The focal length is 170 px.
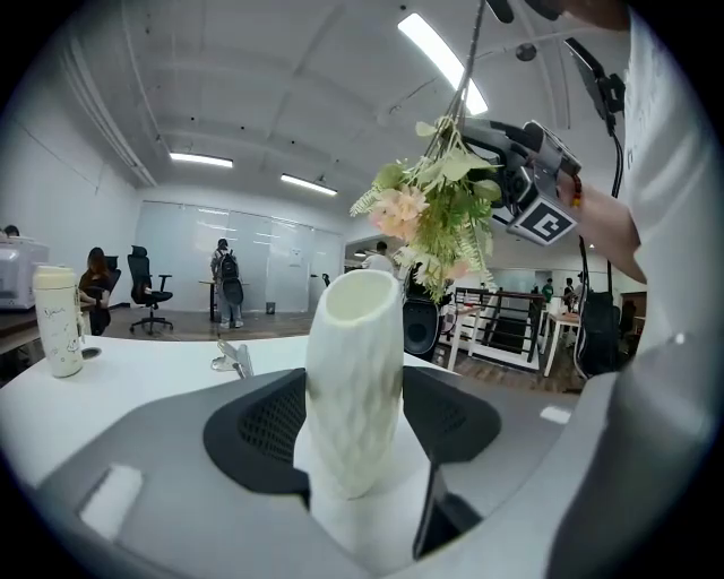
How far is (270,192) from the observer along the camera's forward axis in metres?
3.692

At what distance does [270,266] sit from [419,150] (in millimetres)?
4193

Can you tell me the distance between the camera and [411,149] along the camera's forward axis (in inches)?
111.89

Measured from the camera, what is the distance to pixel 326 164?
11.071ft

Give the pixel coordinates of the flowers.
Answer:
[434, 214]

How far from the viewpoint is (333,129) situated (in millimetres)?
2458

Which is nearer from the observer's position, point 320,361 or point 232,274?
point 320,361

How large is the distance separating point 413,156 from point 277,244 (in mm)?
3737

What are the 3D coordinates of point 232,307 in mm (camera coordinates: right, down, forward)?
(-2089, 348, 2450)

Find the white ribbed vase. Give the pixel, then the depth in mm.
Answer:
[354, 374], 75 mm

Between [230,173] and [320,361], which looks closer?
[320,361]

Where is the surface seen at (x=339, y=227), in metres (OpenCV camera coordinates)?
(-0.561, -1.781, 5.025)

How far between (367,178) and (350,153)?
3.319 ft

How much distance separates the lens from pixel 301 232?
430.8 cm

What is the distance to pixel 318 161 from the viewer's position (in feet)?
10.637

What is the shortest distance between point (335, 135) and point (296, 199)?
6.623ft

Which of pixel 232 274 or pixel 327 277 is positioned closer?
pixel 232 274

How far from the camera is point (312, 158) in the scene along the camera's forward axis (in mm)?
3155

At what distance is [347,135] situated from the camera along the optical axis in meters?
2.603
